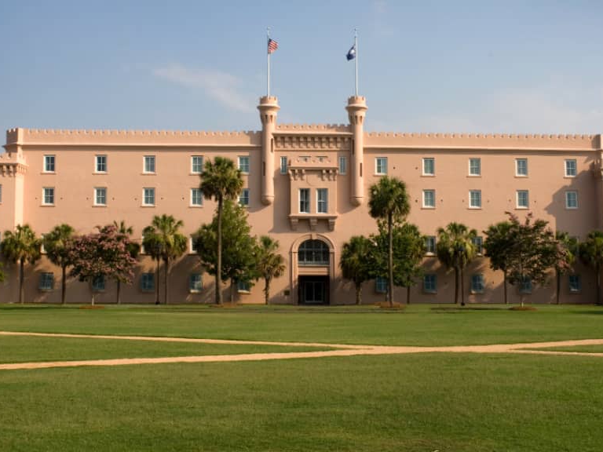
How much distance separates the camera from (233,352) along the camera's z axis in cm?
2107

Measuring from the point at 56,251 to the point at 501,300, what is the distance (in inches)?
1387

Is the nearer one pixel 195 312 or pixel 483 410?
pixel 483 410

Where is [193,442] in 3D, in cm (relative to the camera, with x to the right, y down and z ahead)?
(-140, 282, 1062)

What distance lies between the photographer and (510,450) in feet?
33.1

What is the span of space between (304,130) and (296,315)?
26.7m

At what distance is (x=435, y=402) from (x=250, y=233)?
53.6 metres

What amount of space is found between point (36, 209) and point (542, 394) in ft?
192

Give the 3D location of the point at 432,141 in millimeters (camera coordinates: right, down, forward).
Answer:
(10871, -7019, 67481)

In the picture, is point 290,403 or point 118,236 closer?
point 290,403

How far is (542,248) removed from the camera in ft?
179

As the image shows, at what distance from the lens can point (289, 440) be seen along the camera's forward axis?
10.7 m

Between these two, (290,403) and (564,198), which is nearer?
(290,403)

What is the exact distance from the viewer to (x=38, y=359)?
1949 centimetres

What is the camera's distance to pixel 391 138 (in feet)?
221

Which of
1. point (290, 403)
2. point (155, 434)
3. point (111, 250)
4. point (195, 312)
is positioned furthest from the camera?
point (111, 250)

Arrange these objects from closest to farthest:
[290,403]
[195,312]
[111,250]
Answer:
[290,403], [195,312], [111,250]

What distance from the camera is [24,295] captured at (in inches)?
2575

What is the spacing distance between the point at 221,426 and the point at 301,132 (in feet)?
183

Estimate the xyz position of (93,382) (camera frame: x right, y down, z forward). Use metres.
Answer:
(-3.89, 2.93, 15.32)

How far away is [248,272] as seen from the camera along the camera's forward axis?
6150cm

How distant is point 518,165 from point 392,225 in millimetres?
16558

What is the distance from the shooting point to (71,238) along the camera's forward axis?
200ft
